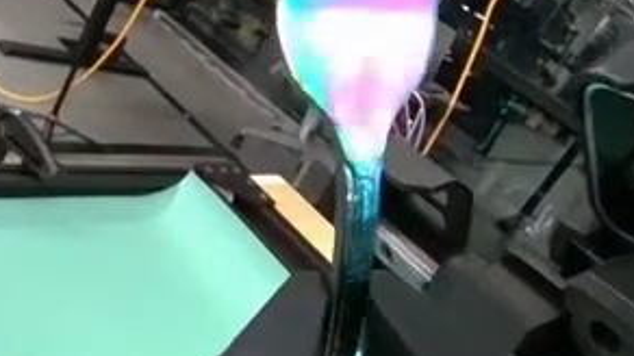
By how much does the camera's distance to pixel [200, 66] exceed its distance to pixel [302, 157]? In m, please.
Estimated 0.55 m.

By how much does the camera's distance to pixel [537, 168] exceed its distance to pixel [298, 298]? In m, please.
Estimated 3.44 m.

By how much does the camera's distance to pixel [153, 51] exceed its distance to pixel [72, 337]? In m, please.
Estimated 3.22 m.

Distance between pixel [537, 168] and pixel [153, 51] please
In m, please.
I get 2.03 m.

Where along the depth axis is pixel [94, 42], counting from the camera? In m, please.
It's roughly 2.86 m from the lens.

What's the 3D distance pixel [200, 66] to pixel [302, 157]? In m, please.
About 0.94 m.

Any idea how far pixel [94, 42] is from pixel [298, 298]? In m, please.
Around 2.97 m.

